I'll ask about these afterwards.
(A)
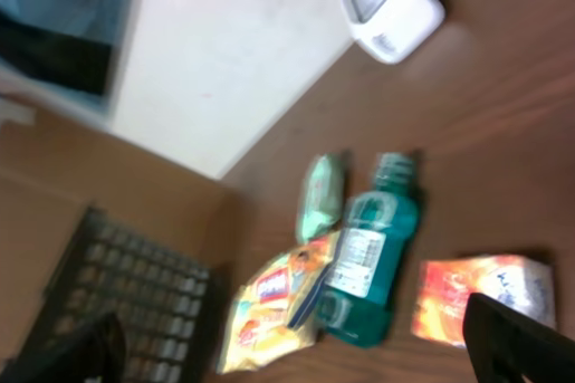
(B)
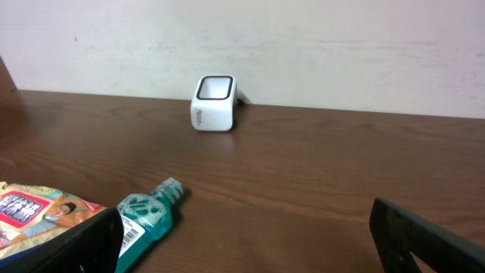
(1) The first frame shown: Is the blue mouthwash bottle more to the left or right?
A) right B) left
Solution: A
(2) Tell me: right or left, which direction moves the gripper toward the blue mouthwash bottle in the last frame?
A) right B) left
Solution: B
